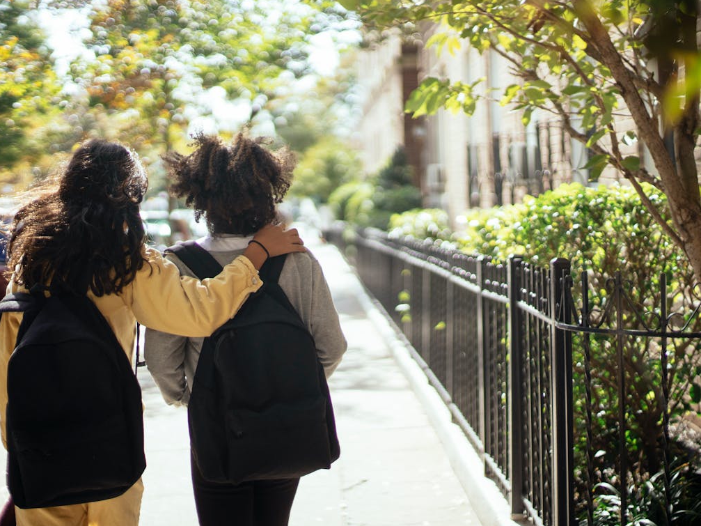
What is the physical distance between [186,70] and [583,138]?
9719 mm

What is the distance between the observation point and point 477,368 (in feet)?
19.1

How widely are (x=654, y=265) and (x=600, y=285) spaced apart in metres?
0.50

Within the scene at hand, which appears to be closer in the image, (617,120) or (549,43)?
(549,43)

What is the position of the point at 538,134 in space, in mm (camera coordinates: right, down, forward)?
(1897, -1294, 9572)

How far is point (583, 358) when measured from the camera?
507 centimetres

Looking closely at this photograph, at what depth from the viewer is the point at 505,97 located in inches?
191

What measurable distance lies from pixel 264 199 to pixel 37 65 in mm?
9661

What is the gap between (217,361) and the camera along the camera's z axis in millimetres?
2966

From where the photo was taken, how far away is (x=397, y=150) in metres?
23.6

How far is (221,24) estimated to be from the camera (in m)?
13.0

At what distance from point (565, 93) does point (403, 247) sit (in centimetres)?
603

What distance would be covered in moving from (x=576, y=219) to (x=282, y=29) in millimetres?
9553

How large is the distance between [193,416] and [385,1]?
8.66 ft

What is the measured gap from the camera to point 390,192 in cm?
2259

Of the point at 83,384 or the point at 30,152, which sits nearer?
the point at 83,384

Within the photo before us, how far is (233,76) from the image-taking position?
518 inches

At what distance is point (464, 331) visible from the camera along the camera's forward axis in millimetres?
6236

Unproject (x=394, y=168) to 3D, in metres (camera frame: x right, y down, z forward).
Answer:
(1.09, -2.35, 23.46)

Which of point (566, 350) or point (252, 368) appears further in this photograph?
point (566, 350)

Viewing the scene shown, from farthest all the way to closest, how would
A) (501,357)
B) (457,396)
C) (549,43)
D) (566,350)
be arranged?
1. (457,396)
2. (501,357)
3. (549,43)
4. (566,350)

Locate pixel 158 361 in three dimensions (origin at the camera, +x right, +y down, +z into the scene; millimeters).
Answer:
(-654, 334, 3221)

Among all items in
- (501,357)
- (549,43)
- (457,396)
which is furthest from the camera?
(457,396)
